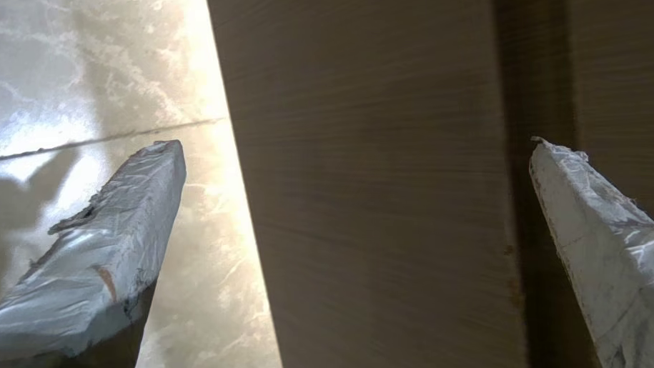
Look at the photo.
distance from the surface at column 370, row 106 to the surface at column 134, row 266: 20cm
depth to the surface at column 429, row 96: 23cm
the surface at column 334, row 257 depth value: 33cm
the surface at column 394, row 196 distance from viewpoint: 26cm
